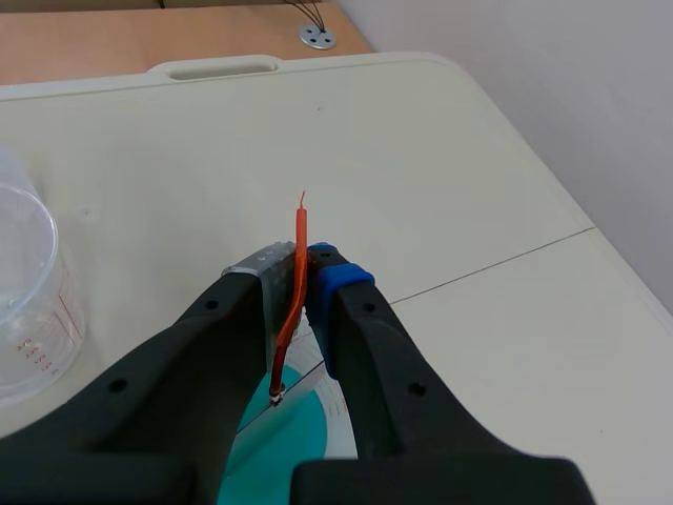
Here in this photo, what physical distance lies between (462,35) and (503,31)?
0.078 metres

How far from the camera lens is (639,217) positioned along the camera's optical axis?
482mm

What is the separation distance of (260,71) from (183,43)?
1.313ft

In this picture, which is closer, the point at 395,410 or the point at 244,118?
the point at 395,410

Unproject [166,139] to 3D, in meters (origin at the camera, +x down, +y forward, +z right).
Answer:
(-0.090, 0.333, -0.143)

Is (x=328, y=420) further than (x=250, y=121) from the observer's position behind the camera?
No

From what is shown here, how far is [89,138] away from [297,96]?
0.182m

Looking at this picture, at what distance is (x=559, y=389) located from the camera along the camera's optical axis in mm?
300

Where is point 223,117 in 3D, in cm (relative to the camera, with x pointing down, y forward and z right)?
(-11.6, 35.9, -10.4)

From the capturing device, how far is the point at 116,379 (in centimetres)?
6.5

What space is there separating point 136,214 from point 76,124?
0.096 metres

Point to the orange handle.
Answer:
(302, 225)

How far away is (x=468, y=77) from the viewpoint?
471mm

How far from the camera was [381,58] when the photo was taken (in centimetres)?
45.0

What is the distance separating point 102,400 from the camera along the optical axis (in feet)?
0.198

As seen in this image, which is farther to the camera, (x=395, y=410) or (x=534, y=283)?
(x=534, y=283)

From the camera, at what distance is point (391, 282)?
0.315 meters

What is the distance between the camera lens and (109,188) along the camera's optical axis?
0.299 m
